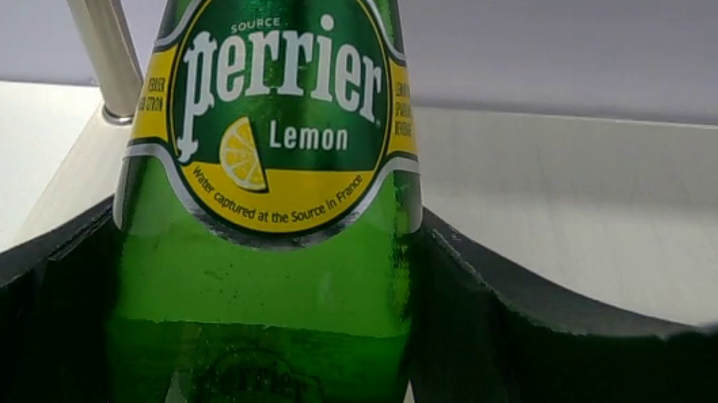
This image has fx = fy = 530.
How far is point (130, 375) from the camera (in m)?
0.088
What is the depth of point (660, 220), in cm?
23.0
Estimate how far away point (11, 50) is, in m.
0.422
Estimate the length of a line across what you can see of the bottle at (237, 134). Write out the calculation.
Actual size ≈ 5.3 cm
Edges: (133, 128), (415, 146)
Size in the image = √((415 − 133)² + (146 − 128)²) = 283 px
